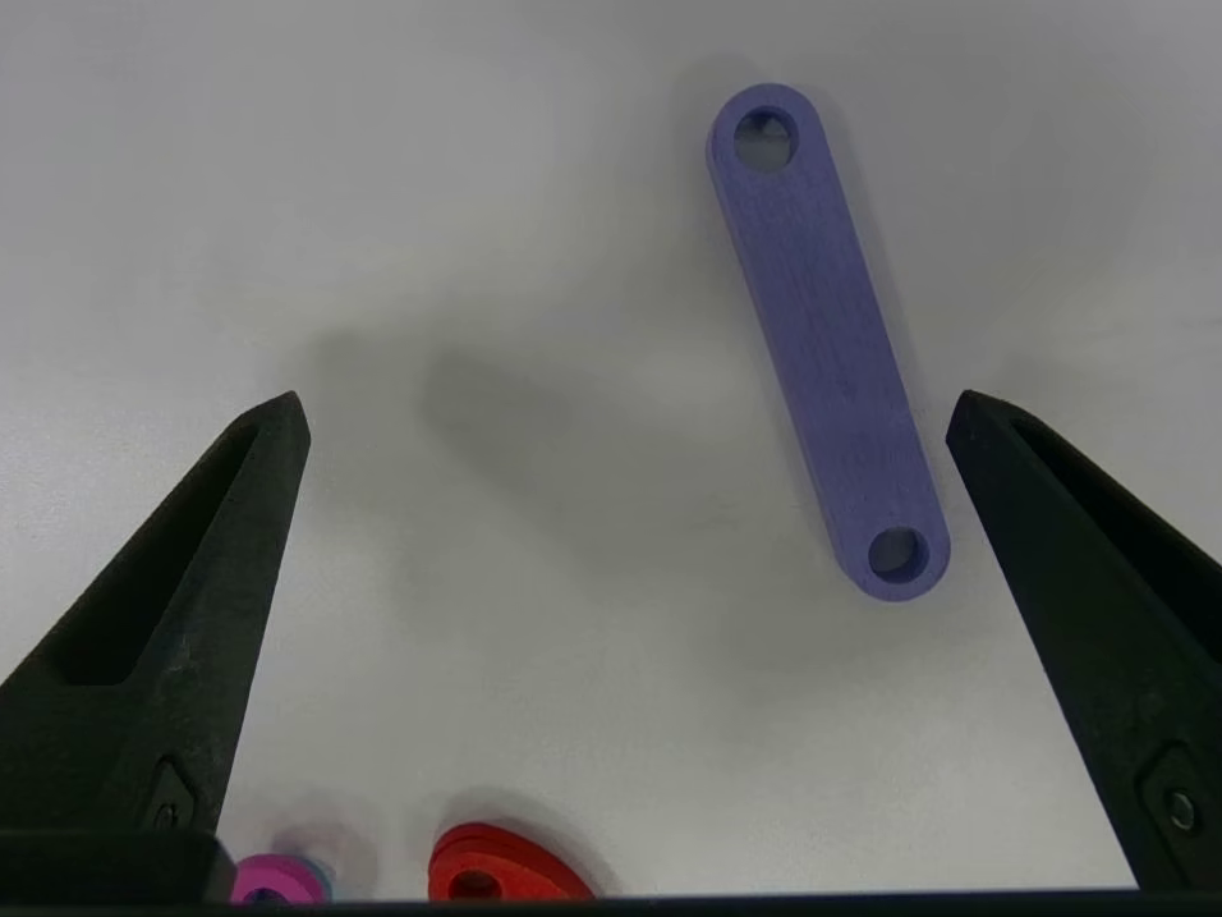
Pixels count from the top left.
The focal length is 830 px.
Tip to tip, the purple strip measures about 9 cm.
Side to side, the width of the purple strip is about 2 cm.
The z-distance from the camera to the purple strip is 13 cm.
